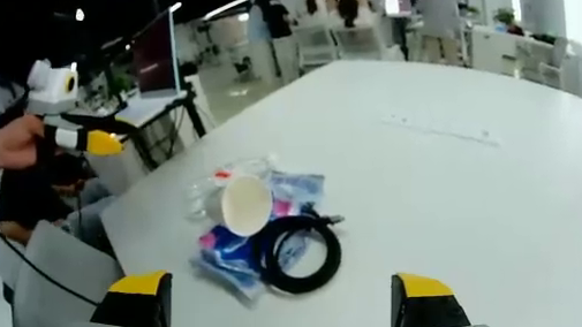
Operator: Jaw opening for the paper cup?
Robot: Approximately 2.8 inches.
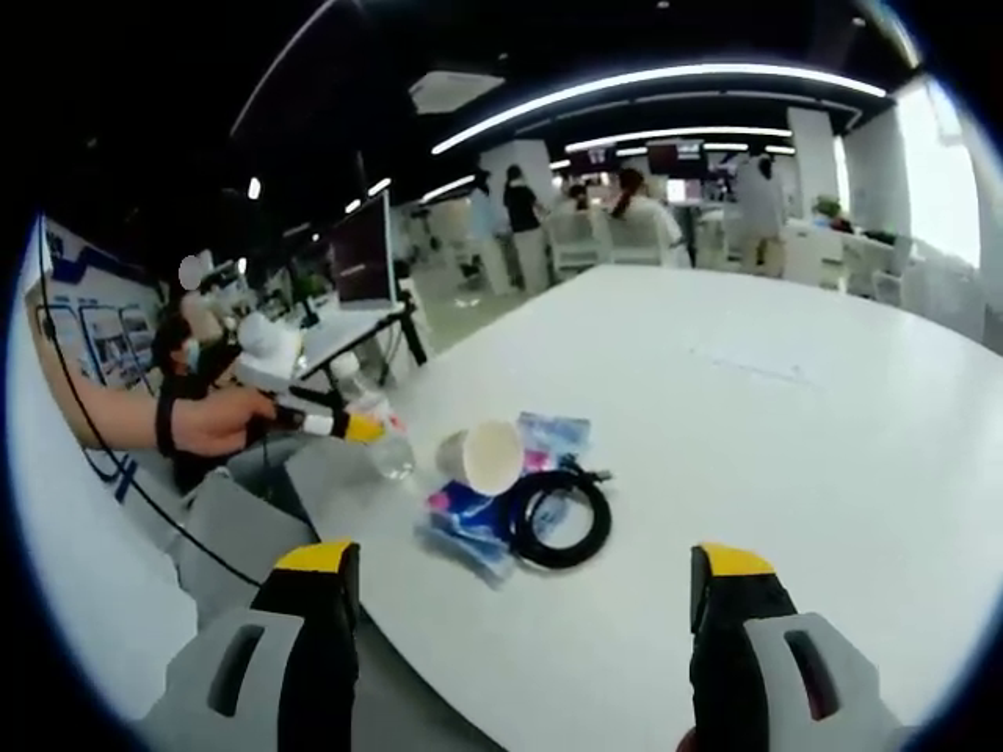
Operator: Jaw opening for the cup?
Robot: Approximately 2.4 inches.
